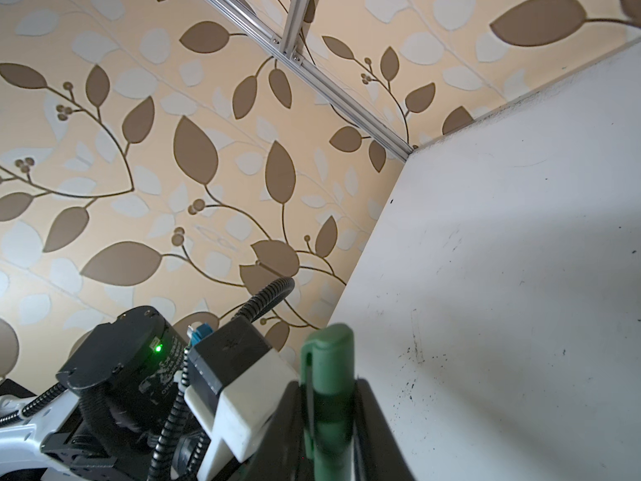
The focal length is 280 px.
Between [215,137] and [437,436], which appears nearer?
[437,436]

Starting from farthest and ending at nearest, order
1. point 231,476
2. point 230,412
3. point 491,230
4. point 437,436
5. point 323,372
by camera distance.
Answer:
point 491,230
point 437,436
point 231,476
point 230,412
point 323,372

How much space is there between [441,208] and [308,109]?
45.5cm

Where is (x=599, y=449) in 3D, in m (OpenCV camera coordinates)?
(0.202, 0.141, 0.199)

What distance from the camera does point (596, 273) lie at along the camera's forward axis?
25.2cm

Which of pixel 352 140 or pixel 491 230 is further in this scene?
pixel 352 140

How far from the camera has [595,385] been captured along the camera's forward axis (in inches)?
8.55

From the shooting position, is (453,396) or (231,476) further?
(453,396)

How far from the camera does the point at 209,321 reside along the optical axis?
69.8cm

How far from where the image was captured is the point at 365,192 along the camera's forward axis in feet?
2.678

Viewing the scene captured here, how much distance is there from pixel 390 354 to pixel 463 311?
0.140m

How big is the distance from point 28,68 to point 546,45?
3.169ft

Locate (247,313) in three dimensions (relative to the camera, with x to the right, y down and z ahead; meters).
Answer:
(-0.044, 0.042, 0.172)

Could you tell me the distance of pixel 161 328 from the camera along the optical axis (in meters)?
0.198

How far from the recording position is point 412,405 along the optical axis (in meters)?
0.363

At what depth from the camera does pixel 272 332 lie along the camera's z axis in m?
0.743

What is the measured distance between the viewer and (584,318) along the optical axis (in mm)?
245

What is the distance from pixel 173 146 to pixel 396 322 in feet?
2.034

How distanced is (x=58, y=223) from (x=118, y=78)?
0.325m

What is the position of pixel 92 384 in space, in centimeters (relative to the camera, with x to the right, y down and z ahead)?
(-13.6, 8.1, 17.3)

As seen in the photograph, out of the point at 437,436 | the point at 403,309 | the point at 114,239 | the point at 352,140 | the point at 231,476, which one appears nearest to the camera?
the point at 231,476

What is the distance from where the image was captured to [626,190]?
0.263 m

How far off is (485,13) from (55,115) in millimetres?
840
